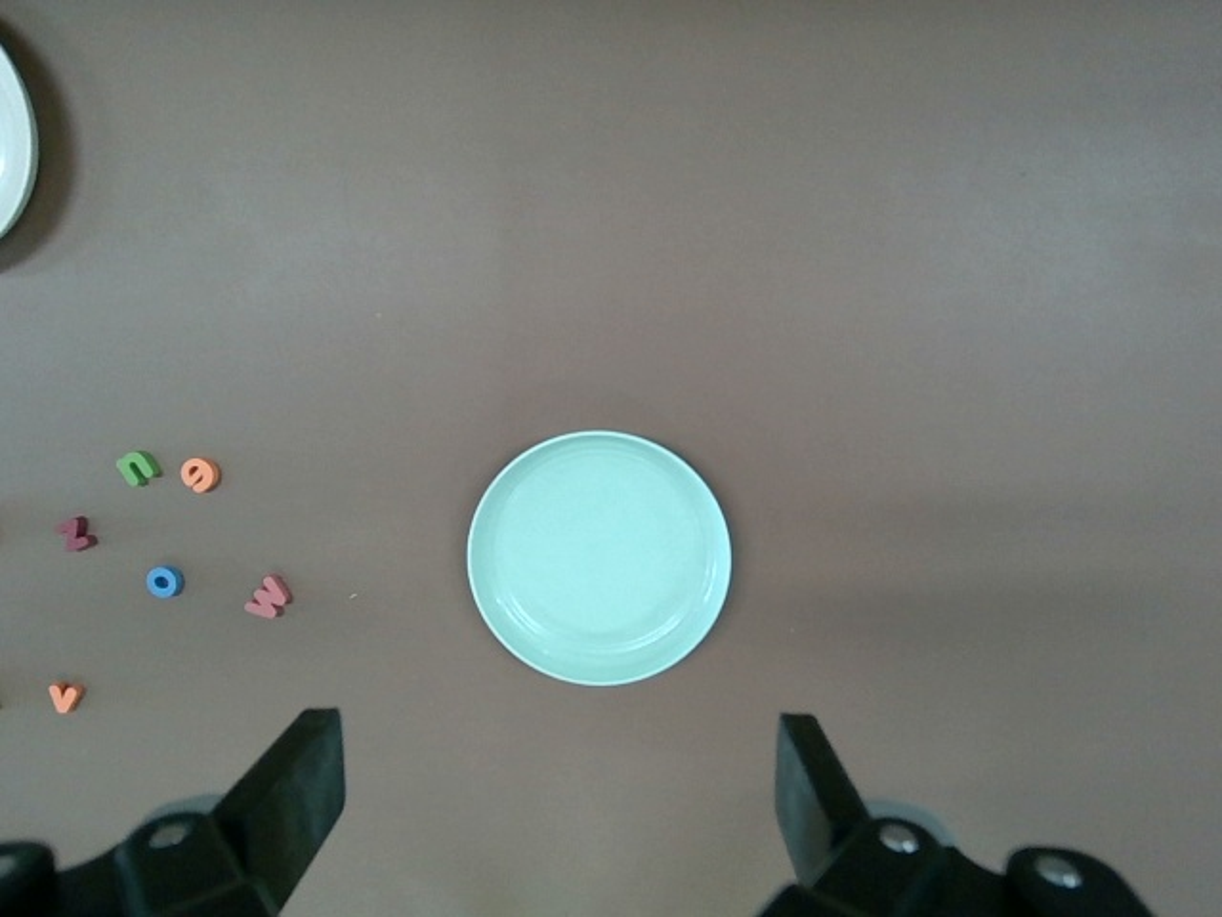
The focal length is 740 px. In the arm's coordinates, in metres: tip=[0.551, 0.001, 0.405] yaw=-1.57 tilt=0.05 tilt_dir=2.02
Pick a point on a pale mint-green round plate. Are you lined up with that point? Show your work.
Pale mint-green round plate: pixel (600, 535)
Spot straight below the gripper: (620, 467)
Offset right in the image ≈ -0.017 m
Offset up in the image ≈ -0.054 m
Image right, in the arm's axes = (cos(yaw), sin(yaw)) = (cos(-1.57), sin(-1.57)) = (0.001, -1.000)
Image up, in the arm's axes = (-sin(yaw), cos(yaw)) = (1.000, 0.001)
Move = offset right * image right + offset up * image up = -0.017 * (0.001, -1.000) + (-0.054) * (1.000, 0.001) = (-0.054, 0.017) m
Target = tip + move = (0.551, 0.001) + (-0.054, 0.017) = (0.497, 0.018) m
Length of the move = sqrt((-0.054)^2 + 0.017^2) = 0.057 m
Lined up (within 0.02 m)? 0.057 >= 0.02, so no
